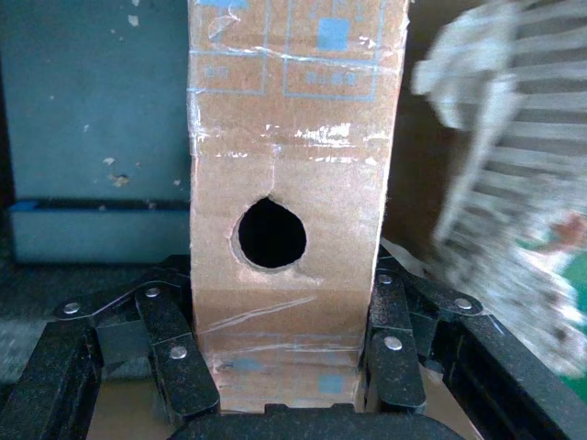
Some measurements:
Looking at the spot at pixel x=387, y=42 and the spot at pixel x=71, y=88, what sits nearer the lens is the spot at pixel x=387, y=42.
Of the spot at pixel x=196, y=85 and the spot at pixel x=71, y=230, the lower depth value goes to the spot at pixel x=196, y=85.
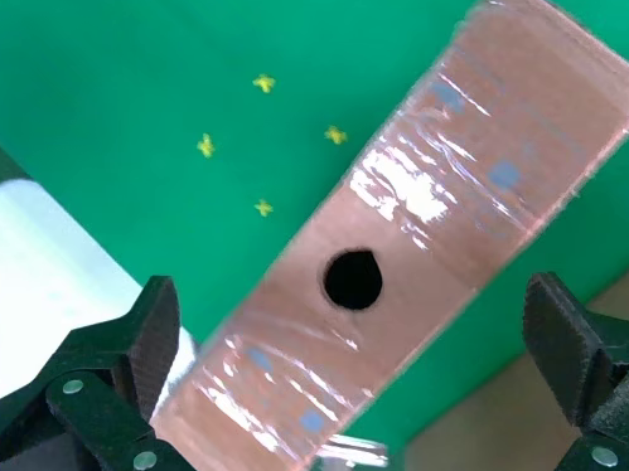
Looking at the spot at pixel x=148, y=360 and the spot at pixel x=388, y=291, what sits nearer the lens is the spot at pixel x=148, y=360.
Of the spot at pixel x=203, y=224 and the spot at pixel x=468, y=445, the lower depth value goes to the spot at pixel x=468, y=445.
